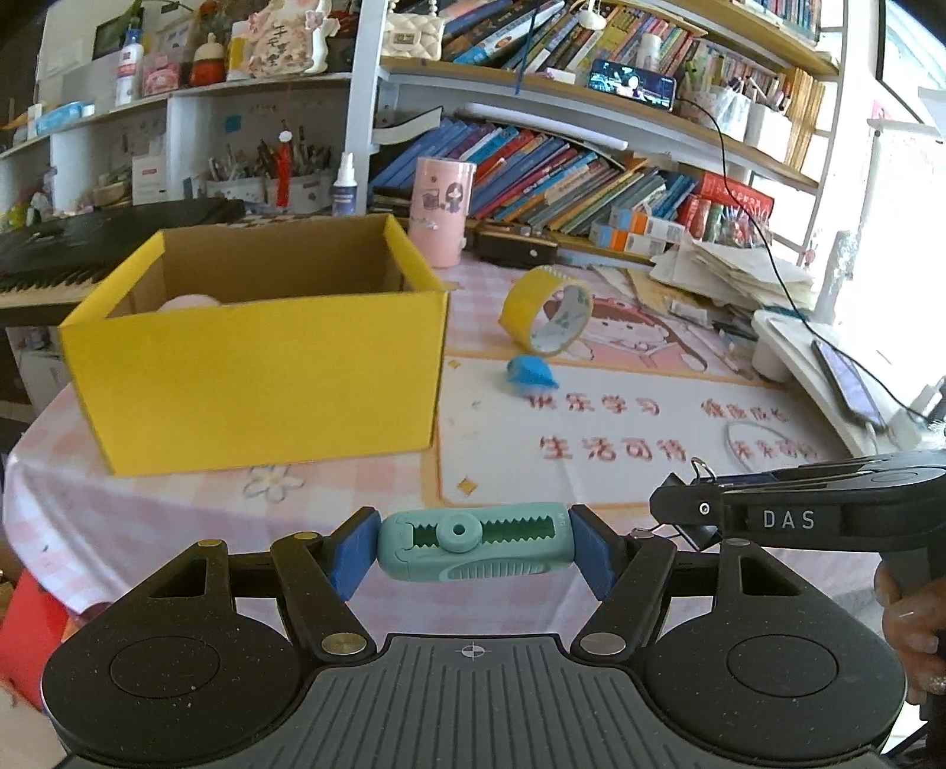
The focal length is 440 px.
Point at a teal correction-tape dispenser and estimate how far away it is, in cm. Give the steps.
Location: (510, 540)
Edges: (473, 508), (477, 578)
Apparent size = sqrt((477 - 473)**2 + (578 - 508)**2) = 70 px
True size ~ 2.3 cm
Distance = focal length * true size / apparent size = 440 * 2.3 / 70 = 14.5 cm
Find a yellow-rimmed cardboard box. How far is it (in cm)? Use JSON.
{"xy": [320, 356], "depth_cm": 23.8}
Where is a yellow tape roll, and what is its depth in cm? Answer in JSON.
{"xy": [533, 289], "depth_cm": 41.5}
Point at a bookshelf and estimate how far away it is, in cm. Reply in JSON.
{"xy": [402, 70], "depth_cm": 59.8}
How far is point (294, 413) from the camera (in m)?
0.255
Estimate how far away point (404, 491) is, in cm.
27.8
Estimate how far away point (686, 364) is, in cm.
50.1
